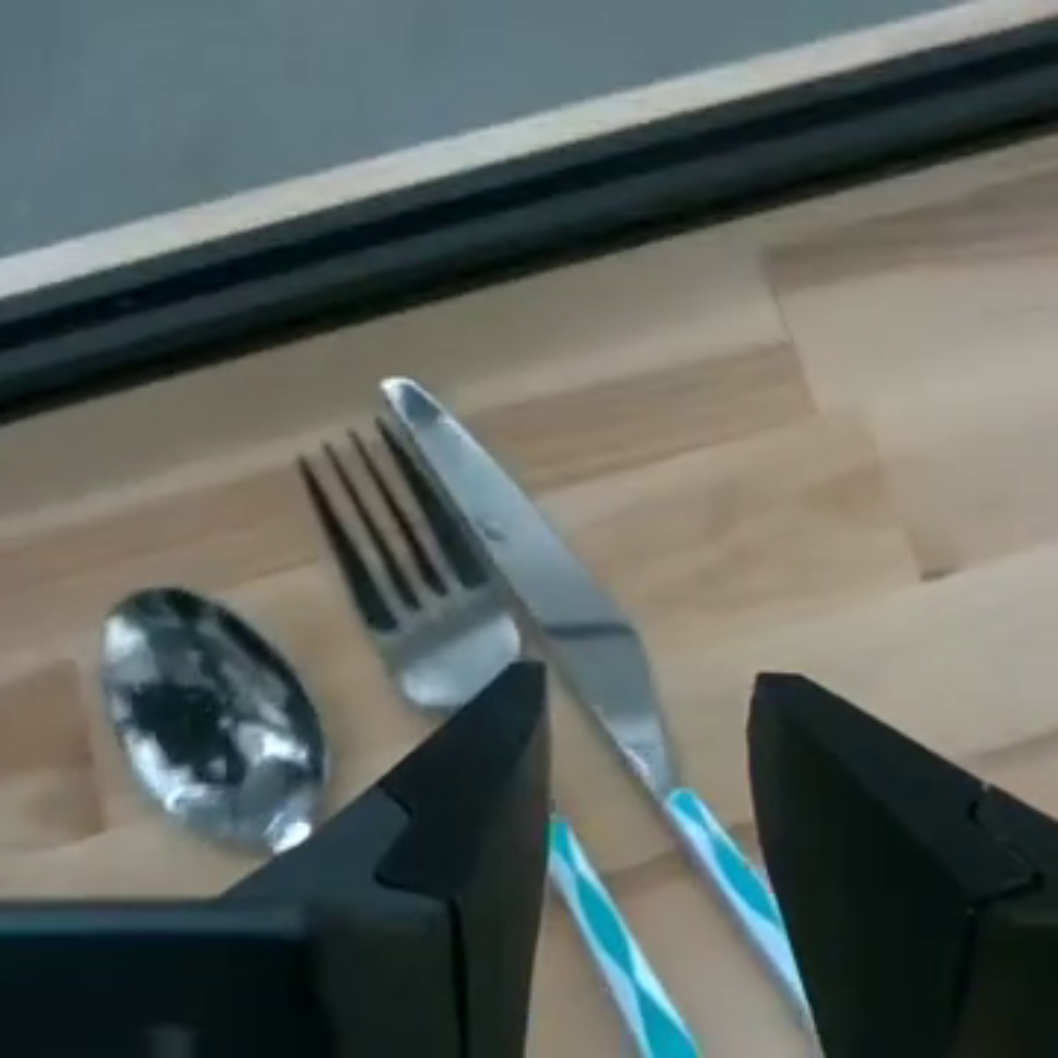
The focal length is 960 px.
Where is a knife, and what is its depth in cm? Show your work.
Location: (592, 642)
Endpoints: (585, 707), (648, 664)
Apparent size = sqrt((648 - 585)**2 + (707 - 664)**2) = 76 px
True size ~ 1.6 cm
Distance = focal length * true size / apparent size = 960 * 1.6 / 76 = 20.2 cm
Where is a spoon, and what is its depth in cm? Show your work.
Location: (207, 700)
Endpoints: (128, 763), (296, 679)
Apparent size = sqrt((296 - 128)**2 + (763 - 679)**2) = 188 px
True size ~ 4.0 cm
Distance = focal length * true size / apparent size = 960 * 4.0 / 188 = 20.4 cm
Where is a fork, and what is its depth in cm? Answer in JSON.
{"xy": [433, 603], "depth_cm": 20.7}
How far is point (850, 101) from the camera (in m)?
0.219
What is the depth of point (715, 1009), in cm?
19.1
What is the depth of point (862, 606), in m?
0.210
